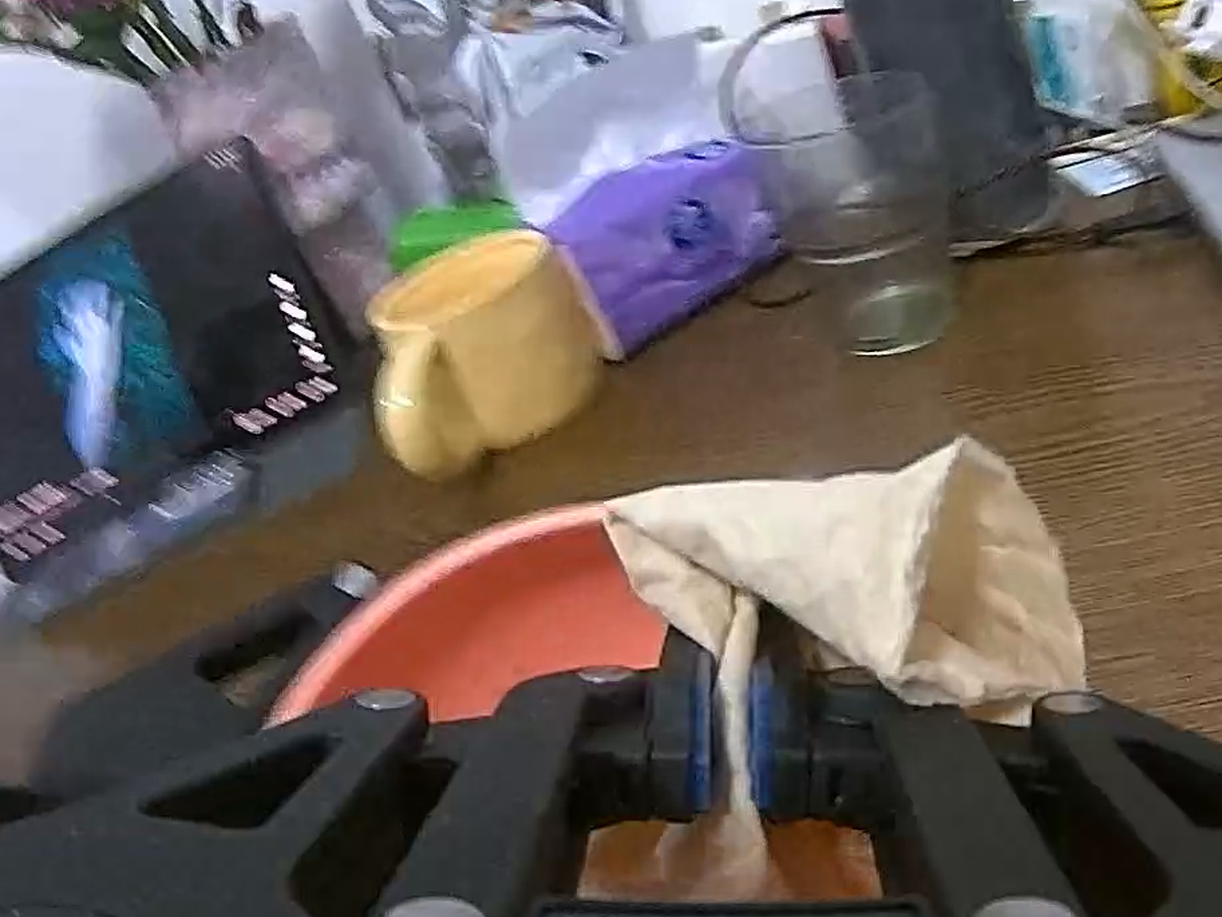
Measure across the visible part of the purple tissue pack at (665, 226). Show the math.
Actual size ≈ 8.4 cm
Edges: (635, 166), (705, 306)
Size in pixels = √((705 - 635)² + (306 - 166)²) = 157 px
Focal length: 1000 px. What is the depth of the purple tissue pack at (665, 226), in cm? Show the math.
Depth = focal length × actual size / size in pixels = 1000 × 8.4 / 157 = 53.5 cm
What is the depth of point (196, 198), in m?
0.577
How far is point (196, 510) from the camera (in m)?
0.520
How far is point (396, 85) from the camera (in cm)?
67.5
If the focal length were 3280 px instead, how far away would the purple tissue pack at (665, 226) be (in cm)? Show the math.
Depth = focal length × actual size / size in pixels = 3280 × 8.4 / 157 = 175.5 cm
